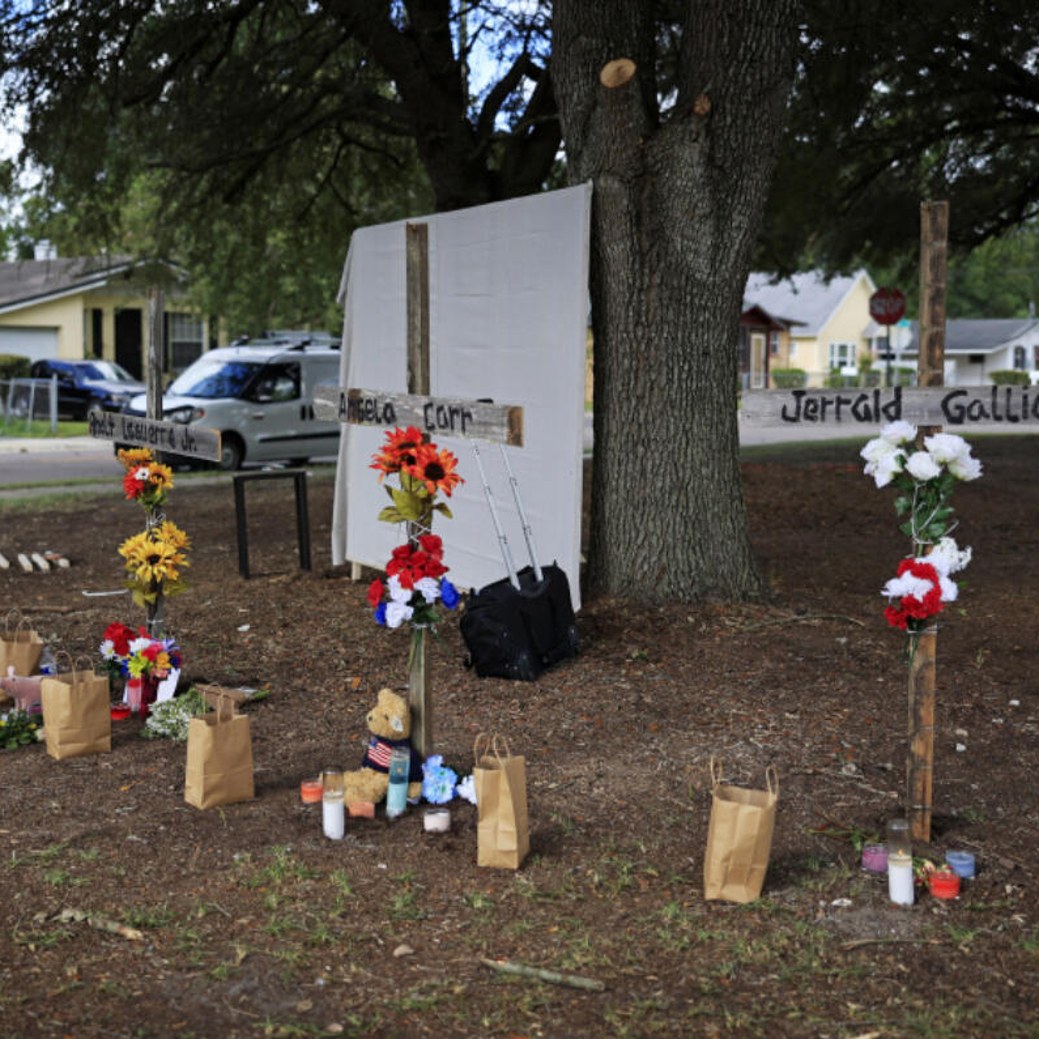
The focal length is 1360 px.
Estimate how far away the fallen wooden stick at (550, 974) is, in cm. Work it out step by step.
Edge pixels: (480, 961), (605, 987)
Physical span: about 34.7 cm
Apparent span = sqrt((605 - 480)^2 + (987 - 961)^2) = 128 px
Distance from the camera = focal length * physical span / apparent span = 1360 * 34.7 / 128 = 368.7 cm
